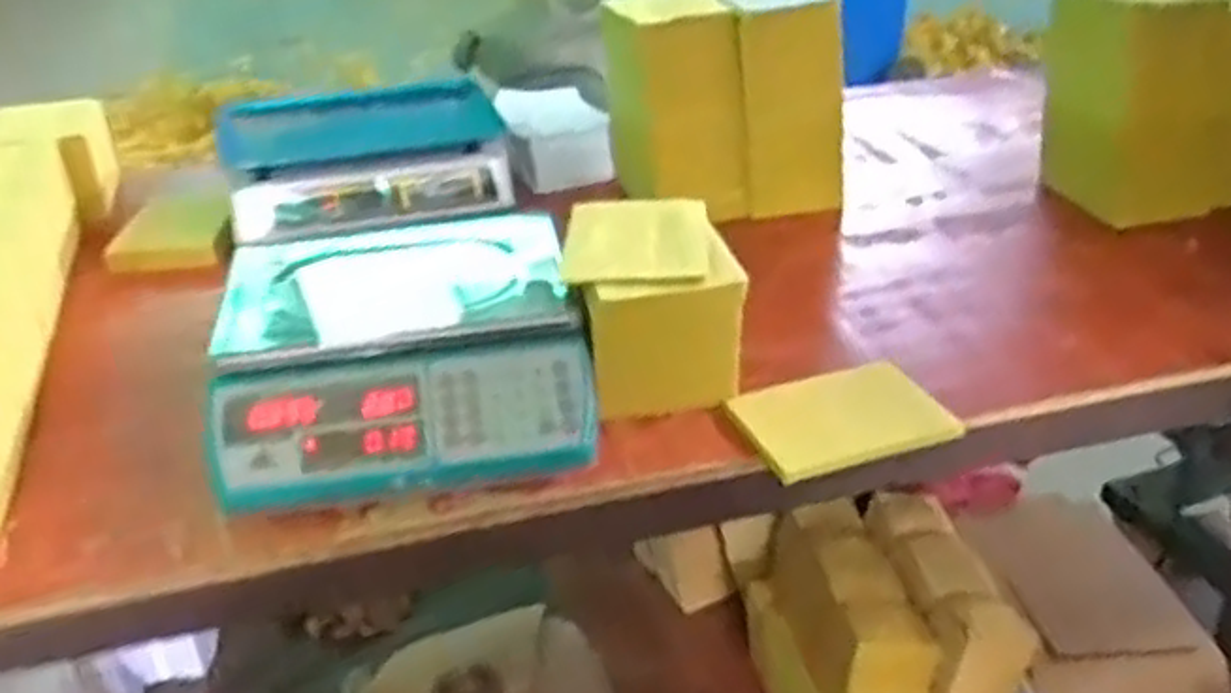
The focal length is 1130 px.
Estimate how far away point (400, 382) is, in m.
0.907
